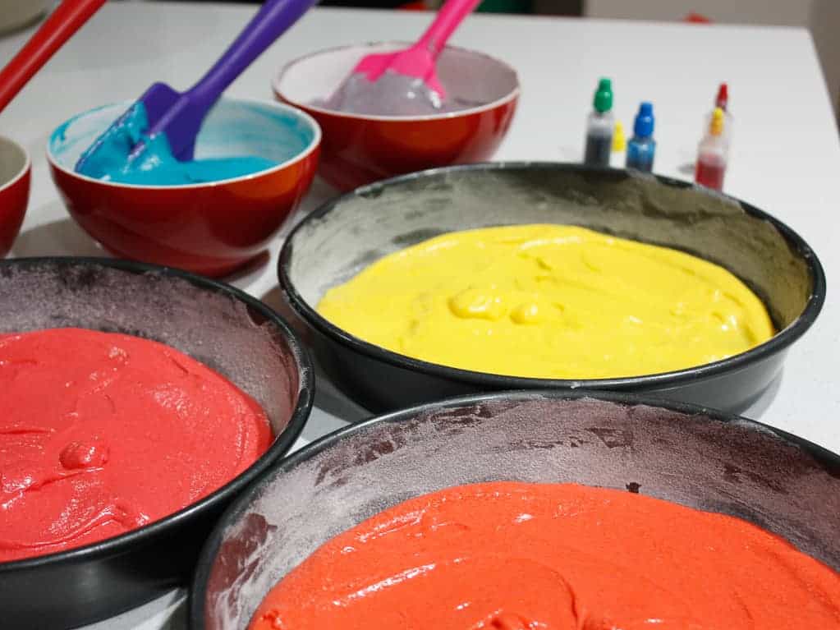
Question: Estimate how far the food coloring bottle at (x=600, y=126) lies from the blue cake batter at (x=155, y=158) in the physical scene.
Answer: about 27cm

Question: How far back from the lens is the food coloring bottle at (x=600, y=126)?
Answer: about 91cm

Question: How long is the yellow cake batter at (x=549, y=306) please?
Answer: about 22cm

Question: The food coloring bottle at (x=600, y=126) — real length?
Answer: about 5cm

